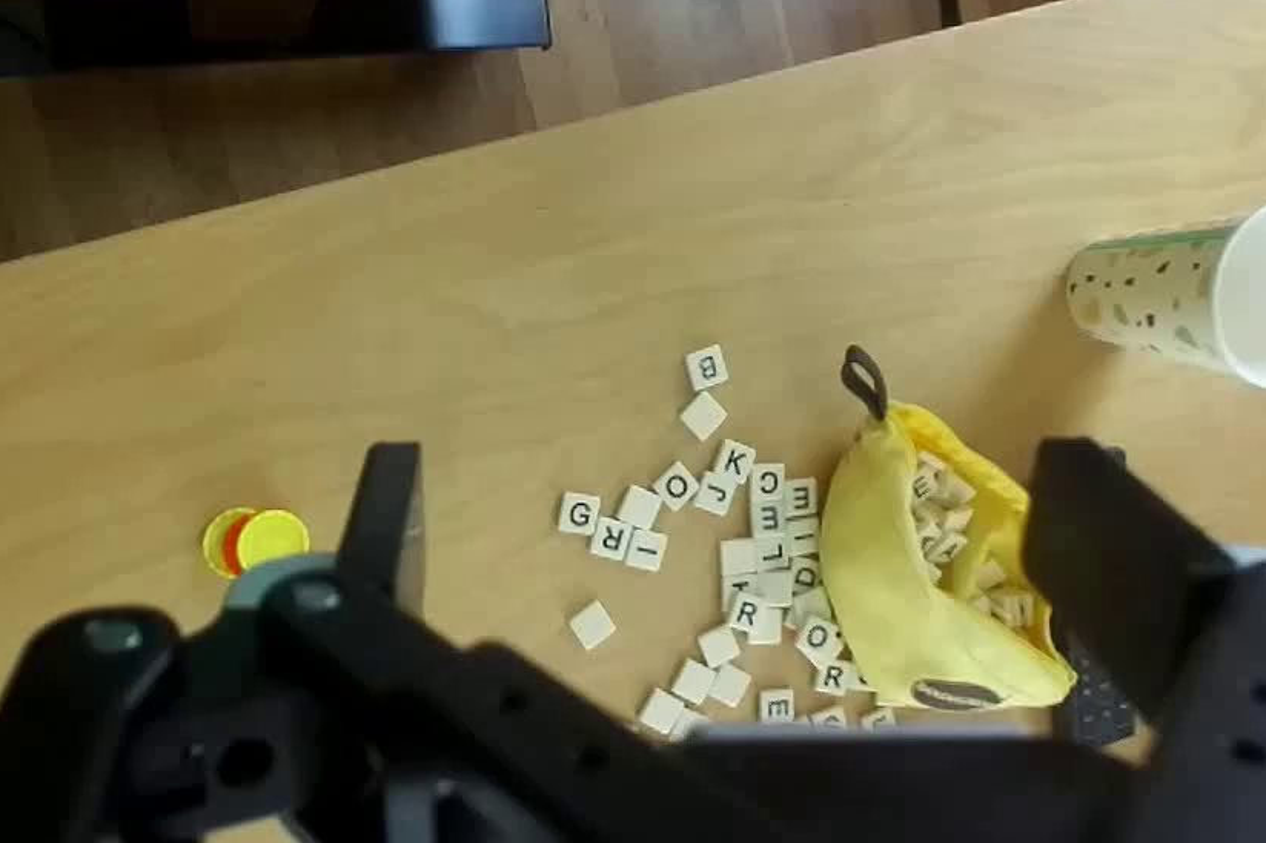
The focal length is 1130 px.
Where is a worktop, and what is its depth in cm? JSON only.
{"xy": [452, 297], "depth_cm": 53.6}
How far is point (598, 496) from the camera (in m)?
0.56
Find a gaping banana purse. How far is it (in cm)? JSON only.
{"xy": [879, 573], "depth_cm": 56.5}
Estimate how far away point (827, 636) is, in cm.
59.5
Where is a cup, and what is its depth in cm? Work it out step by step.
Pixel: (1159, 297)
Edge pixels: (1203, 226), (1238, 379)
Span in pixels = sqrt((1238 - 1203)^2 + (379 - 226)^2) = 157 px
True span: about 7.4 cm
Distance = focal length * true span / span in pixels = 1130 * 7.4 / 157 = 53.3 cm
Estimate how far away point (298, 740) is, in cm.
11.4
